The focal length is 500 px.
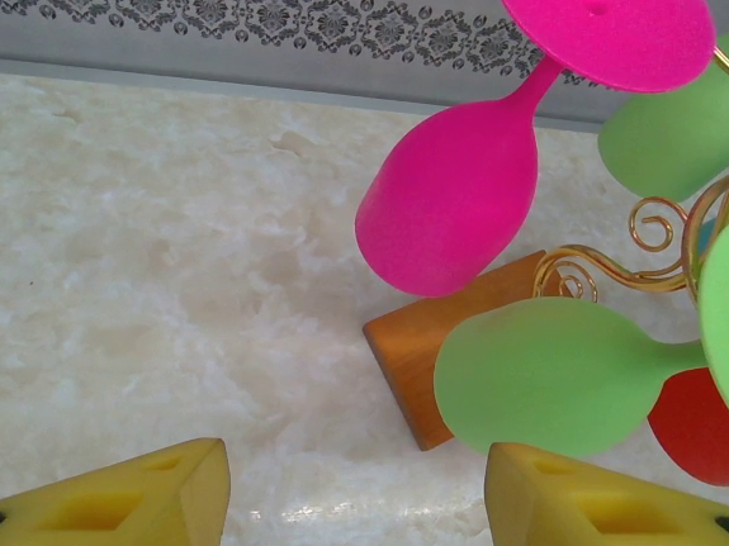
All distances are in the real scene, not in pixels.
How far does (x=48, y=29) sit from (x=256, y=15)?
0.205 meters

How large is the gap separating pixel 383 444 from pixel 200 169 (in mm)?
311

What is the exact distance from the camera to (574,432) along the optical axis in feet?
0.671

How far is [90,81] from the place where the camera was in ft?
1.658

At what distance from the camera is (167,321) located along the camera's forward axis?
0.422 meters

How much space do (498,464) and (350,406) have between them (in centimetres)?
35.5

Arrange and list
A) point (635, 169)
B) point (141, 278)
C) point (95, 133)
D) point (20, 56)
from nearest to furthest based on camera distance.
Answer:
point (635, 169) < point (141, 278) < point (95, 133) < point (20, 56)

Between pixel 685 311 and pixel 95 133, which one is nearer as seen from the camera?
pixel 95 133

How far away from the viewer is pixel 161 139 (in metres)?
0.490

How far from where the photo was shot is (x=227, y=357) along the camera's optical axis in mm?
421

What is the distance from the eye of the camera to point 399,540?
395mm

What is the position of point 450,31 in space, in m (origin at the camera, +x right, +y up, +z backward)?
(0.091, 0.255, -0.529)

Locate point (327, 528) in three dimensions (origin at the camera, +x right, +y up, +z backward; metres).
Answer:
(-0.029, -0.202, -0.386)

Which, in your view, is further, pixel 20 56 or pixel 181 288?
pixel 20 56

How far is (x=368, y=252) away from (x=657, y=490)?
0.215 metres

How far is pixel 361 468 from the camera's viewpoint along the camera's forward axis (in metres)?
0.411

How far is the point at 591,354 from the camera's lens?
0.193 meters

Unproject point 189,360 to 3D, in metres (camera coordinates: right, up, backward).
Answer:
(-0.147, -0.073, -0.413)

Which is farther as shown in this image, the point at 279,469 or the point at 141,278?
the point at 141,278

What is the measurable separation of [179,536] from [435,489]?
38.8 centimetres

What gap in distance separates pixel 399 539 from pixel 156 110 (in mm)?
460

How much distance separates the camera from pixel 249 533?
372 mm

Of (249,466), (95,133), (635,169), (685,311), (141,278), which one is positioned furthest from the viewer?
(685,311)
